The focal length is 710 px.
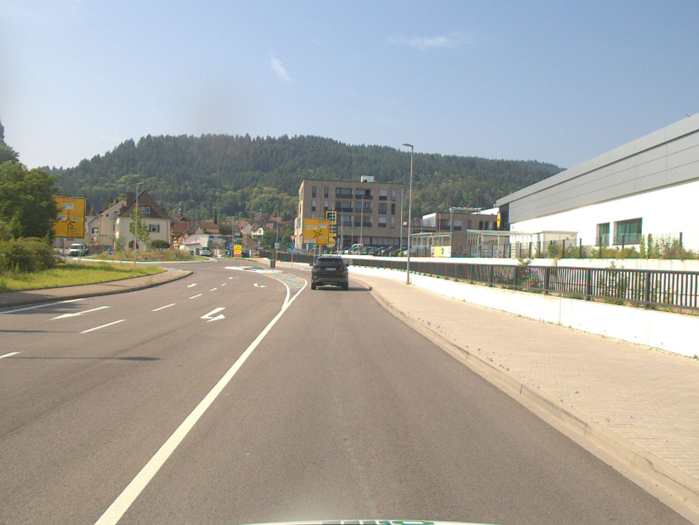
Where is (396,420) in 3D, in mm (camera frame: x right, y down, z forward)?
(456, 1462, 6860)

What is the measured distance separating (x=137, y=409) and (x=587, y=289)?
37.2 feet

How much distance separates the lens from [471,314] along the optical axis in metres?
19.0

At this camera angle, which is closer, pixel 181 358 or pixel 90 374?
pixel 90 374

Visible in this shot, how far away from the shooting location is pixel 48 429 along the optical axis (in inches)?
250

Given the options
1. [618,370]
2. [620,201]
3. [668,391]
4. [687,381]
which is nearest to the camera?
[668,391]

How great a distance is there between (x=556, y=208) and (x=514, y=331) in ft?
152

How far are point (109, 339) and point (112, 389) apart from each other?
5469mm

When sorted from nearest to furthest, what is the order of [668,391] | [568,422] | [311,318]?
[568,422]
[668,391]
[311,318]

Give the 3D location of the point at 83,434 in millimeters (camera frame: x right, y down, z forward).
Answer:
(-2346, 1441, 6190)

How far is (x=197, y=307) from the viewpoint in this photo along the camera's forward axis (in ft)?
73.7

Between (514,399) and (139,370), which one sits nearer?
(514,399)

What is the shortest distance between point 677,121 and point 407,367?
31.5 metres

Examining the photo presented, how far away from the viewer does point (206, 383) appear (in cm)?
875

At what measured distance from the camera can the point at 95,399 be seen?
7665 millimetres

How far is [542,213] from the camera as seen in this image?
2480 inches

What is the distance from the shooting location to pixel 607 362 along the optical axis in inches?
409

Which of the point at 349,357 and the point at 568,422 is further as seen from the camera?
the point at 349,357

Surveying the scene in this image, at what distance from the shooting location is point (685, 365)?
1022 cm

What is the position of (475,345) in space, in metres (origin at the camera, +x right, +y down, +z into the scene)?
(2.13, 1.35, 12.05)

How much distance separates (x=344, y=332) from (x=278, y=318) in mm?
3720

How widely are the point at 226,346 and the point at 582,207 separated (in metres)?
44.8

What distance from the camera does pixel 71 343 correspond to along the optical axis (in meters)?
12.7
